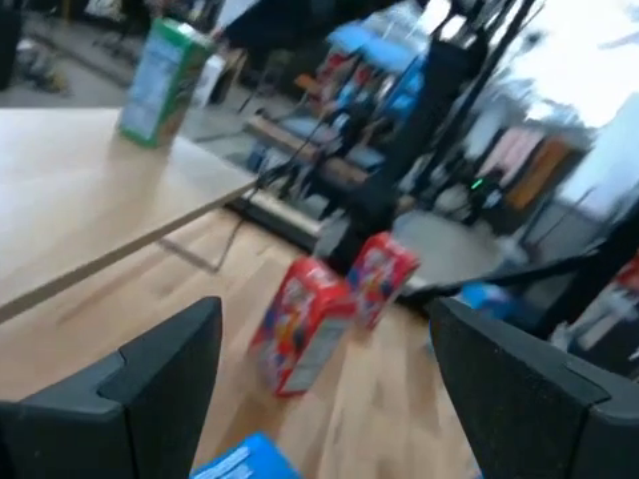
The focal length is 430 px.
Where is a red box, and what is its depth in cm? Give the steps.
Position in the image: (309, 317)
Edges: (266, 377), (334, 274)
Apparent size = √((334 - 266)² + (377 - 274)²) = 123 px
Real size ≈ 12.8 cm
Distance from the camera = focal length × real size / apparent size = 430 × 12.8 / 123 = 44.7 cm
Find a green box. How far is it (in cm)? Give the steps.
Position in the image: (179, 48)
Edges: (135, 72), (191, 95)
Apparent size = √((191 - 135)² + (95 - 72)²) = 61 px
Real size ≈ 6.3 cm
Distance from the camera = focal length × real size / apparent size = 430 × 6.3 / 61 = 44.4 cm
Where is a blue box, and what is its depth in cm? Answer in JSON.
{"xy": [265, 459], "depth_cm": 20.8}
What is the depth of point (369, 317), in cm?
64.8
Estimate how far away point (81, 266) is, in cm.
24.4
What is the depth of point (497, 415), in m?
0.08
